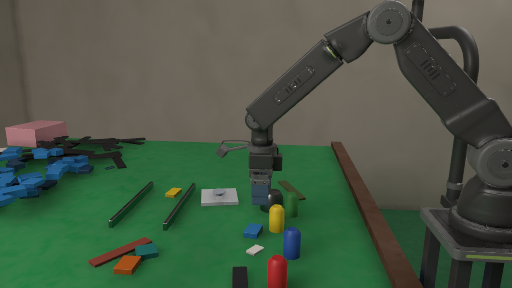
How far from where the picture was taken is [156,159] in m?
1.673

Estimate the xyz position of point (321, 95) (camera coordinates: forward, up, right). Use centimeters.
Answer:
(292.6, 37.3, 50.4)

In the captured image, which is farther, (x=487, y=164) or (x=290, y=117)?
(x=290, y=117)

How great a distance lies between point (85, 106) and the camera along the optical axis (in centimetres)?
311.2

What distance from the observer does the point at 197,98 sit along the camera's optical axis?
301.6cm

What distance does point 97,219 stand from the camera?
42.36 inches

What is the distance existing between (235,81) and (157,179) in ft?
5.498

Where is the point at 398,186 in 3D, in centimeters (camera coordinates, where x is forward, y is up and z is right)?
(304.2, -34.0, 114.0)

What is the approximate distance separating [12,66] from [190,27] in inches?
56.64

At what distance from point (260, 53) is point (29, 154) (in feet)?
5.825

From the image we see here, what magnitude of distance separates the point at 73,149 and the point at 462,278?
1.589 meters

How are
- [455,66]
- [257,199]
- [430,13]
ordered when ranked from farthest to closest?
[430,13], [257,199], [455,66]

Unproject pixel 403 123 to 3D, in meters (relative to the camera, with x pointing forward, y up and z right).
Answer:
(2.922, 0.158, 1.133)

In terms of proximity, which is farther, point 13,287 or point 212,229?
point 212,229

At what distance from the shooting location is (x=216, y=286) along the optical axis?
77.6 cm

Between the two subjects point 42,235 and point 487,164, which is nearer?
point 487,164

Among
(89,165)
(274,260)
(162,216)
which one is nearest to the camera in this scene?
(274,260)

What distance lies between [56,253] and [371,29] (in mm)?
847

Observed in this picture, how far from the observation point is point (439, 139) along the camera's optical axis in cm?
292.7

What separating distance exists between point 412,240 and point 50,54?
3064 mm

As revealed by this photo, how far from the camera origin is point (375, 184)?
3.055 metres

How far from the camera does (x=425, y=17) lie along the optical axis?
273.2cm

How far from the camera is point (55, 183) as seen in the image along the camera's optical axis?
133.0 centimetres
